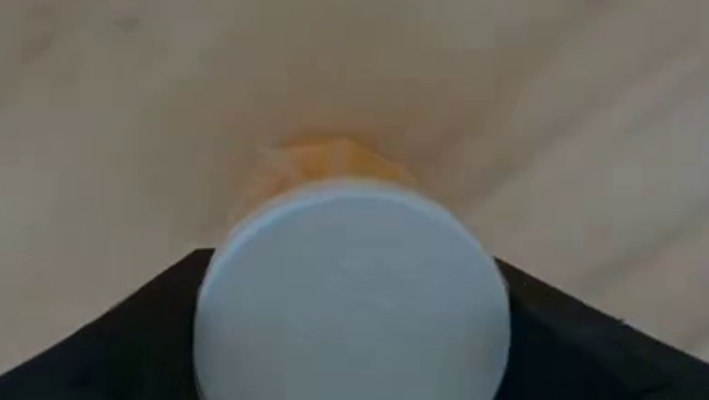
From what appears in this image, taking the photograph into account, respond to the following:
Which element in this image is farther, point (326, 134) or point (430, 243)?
point (326, 134)

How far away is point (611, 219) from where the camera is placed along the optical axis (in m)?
0.156

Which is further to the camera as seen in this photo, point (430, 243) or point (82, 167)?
point (82, 167)

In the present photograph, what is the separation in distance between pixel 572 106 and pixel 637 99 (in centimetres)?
1.6

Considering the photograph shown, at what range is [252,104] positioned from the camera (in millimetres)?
136

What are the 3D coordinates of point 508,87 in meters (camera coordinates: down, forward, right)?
(-0.026, 0.143, 0.035)

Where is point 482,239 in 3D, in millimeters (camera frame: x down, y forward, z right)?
(10, 153, 31)

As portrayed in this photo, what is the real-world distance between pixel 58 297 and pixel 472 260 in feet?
0.360

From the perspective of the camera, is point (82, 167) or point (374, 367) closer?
point (374, 367)

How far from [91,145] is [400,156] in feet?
0.239

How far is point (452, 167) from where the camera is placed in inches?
5.78

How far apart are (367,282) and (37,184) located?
0.314 ft

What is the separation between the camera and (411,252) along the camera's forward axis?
79 mm

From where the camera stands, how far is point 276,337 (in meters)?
0.079

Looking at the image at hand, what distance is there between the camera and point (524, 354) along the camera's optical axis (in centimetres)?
8.4

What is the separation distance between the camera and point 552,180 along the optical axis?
15.1 cm

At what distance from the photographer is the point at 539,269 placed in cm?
15.7
